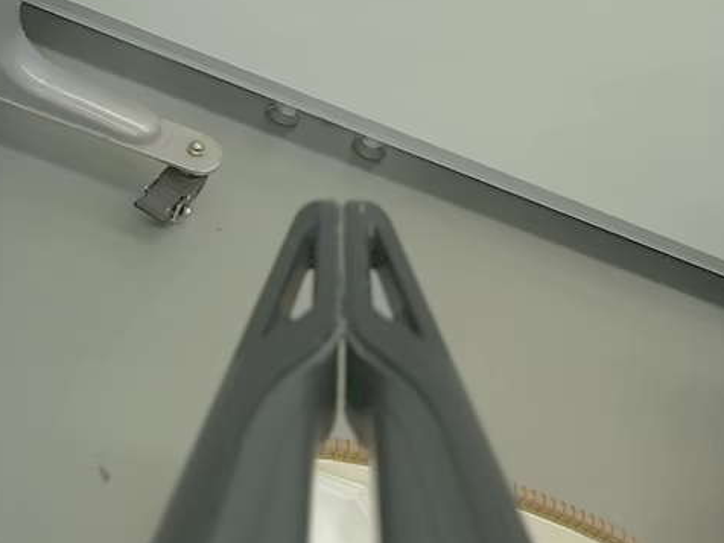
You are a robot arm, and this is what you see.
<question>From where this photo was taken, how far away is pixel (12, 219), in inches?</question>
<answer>23.0 in.</answer>
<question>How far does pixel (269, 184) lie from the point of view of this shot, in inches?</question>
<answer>28.5 in.</answer>
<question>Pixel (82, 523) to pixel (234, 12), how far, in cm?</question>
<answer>42.4 cm.</answer>
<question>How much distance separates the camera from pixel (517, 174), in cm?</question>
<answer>74.9 cm.</answer>
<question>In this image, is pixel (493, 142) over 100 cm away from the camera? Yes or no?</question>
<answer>No.</answer>
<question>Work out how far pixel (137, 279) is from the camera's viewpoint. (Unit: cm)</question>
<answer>60.3 cm.</answer>
